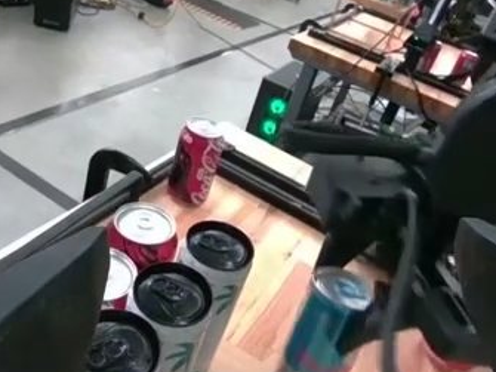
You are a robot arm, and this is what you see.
To stop the tall can at (313, 371) from being pushed sideways into the black lid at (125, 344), which side of the tall can at (313, 371) should a stopper go on, left or right, as the camera sees it?
A) right
B) left
B
Which fits the blank to make this true, closer to or farther from: 'the red can at (200, 145) is ___ the camera than the tall can at (313, 371)'?
A) closer to
B) farther from
B
If a zoomed-in crop is centered on the tall can at (313, 371) and I want it on the red can at (200, 145) instead, which way do I slide the crop, left or right?
A) right
B) left
B
If the two objects were actually the same size, which would look smaller in the image, the black lid or the red can at (200, 145)?
A) the black lid
B) the red can
B
If the red can at (200, 145) tows the black lid behind it, which way is the pair heading in the image, left or right?
A) right
B) left
A
